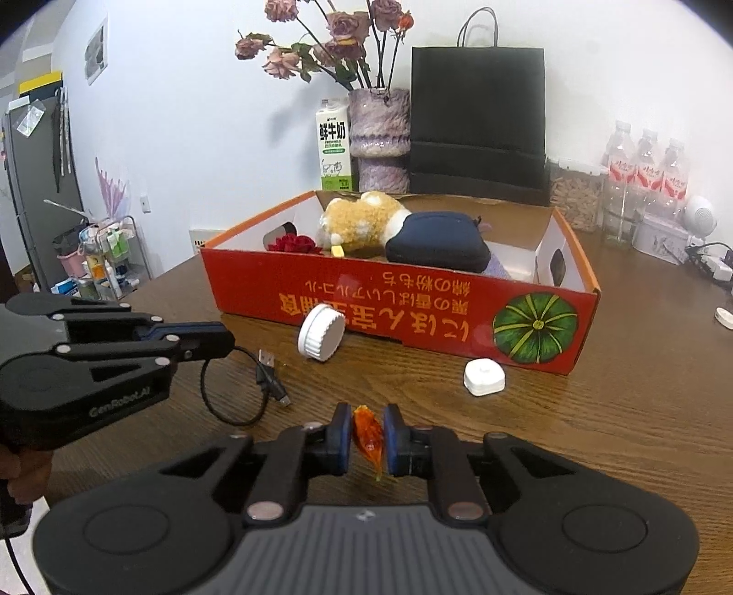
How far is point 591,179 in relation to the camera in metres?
0.45

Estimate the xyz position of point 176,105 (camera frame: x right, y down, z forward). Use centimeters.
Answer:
(-71.5, -84.6, 92.0)

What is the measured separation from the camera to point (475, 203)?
1.272 ft

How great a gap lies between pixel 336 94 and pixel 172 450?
0.84 meters

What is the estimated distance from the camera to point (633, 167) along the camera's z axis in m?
0.43

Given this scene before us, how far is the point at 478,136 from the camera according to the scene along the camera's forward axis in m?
0.52

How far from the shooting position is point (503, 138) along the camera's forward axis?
494mm

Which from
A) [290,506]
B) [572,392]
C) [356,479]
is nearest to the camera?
[290,506]

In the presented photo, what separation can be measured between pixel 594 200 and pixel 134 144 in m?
1.76

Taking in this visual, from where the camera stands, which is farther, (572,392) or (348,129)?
(348,129)

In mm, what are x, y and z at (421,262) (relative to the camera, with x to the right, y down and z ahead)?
(36, -46, 224)

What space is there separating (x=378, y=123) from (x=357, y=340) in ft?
1.68

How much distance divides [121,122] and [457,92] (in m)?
1.63

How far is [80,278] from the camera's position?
5.083 feet

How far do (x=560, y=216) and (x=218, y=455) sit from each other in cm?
38.8

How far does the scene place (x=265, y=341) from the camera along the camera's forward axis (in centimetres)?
28.3

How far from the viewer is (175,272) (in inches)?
17.50

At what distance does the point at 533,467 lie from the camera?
0.243 feet

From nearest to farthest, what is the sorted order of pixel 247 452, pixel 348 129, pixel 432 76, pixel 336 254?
1. pixel 247 452
2. pixel 336 254
3. pixel 432 76
4. pixel 348 129

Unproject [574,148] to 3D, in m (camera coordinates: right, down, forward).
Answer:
(0.415, -0.365, 0.520)

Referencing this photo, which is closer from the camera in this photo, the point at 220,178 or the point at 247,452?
the point at 247,452

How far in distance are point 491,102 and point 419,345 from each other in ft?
1.62

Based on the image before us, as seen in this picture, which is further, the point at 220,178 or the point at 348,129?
the point at 220,178
